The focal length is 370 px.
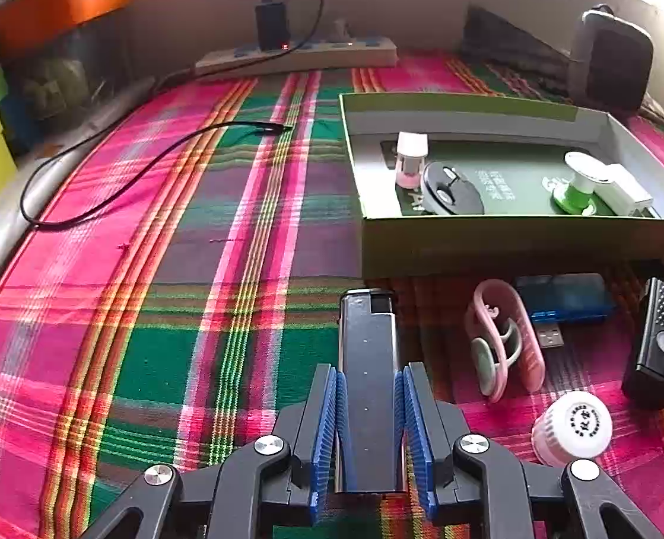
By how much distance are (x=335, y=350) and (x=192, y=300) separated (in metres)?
0.074

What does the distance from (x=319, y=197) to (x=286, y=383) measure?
0.116 meters

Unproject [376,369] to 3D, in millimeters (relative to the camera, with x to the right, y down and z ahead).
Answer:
(15, 34, 119)

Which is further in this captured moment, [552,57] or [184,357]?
[552,57]

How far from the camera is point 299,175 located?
22.8 cm

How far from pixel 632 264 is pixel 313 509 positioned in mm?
215

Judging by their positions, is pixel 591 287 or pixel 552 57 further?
pixel 552 57

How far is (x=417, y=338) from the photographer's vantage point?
0.144 m

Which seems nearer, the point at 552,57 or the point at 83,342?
the point at 83,342

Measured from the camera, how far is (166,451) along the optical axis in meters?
0.116

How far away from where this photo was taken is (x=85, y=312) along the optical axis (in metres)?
0.163

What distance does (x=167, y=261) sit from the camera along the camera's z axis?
0.184 m

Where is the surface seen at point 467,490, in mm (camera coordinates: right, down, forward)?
(28, 46, 63)

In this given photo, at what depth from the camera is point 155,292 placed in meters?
0.170

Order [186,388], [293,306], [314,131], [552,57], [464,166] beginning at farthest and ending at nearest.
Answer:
[552,57] → [314,131] → [464,166] → [293,306] → [186,388]

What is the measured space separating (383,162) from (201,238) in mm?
124

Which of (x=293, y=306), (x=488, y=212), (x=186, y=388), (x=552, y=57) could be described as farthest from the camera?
(x=552, y=57)

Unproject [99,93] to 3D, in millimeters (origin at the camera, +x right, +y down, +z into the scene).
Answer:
(-337, -251, 401)

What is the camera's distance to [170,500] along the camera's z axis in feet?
0.186

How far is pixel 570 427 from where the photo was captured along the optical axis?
0.310 feet

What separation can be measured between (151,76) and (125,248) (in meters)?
0.456

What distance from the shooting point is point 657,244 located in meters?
0.154

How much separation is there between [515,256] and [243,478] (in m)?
0.148
